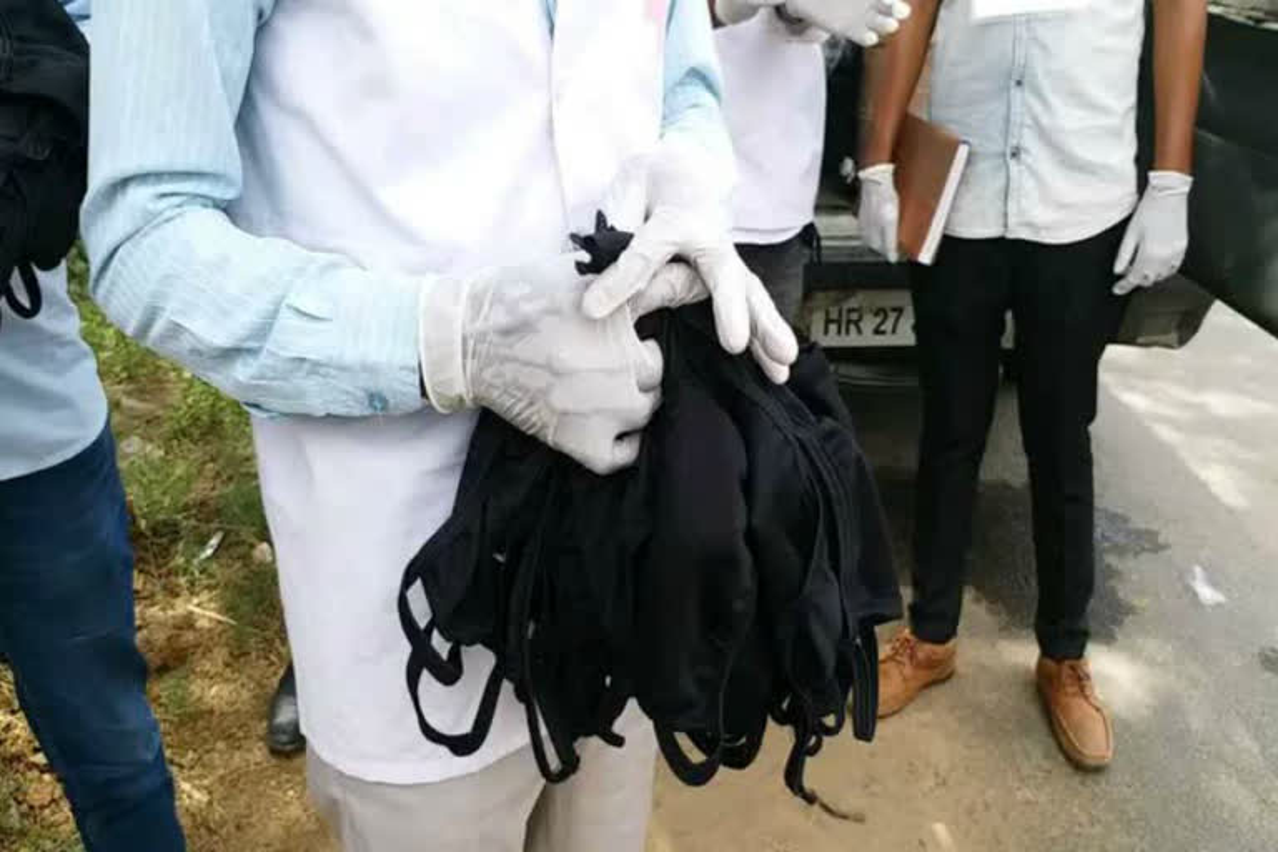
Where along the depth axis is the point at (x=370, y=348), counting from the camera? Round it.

I'd say 1.68 m.

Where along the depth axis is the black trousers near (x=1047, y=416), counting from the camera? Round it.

I'd say 3.28 m.

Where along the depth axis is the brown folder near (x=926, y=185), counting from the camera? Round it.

I'd say 3.16 m.

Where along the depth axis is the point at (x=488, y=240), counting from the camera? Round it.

I'd say 1.80 m.

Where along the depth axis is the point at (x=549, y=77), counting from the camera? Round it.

I'd say 1.79 m.

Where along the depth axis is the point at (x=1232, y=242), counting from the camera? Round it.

I'd say 3.12 m.

